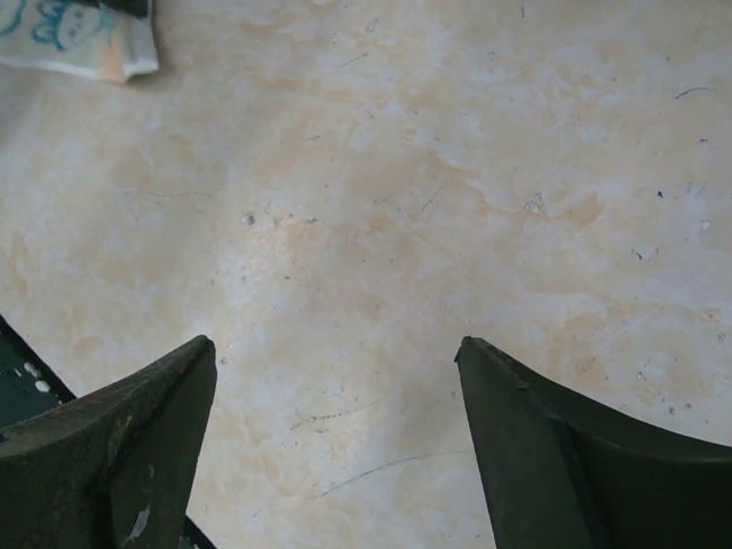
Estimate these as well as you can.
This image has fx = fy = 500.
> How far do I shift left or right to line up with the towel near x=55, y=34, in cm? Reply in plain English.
The lateral move that lines the hand up with the towel near x=55, y=34 is 22.8cm to the left.
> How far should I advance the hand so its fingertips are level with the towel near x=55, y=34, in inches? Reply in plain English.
Depth-wise, along the approach, the towel near x=55, y=34 lies in front of the fingers by 12.2in.
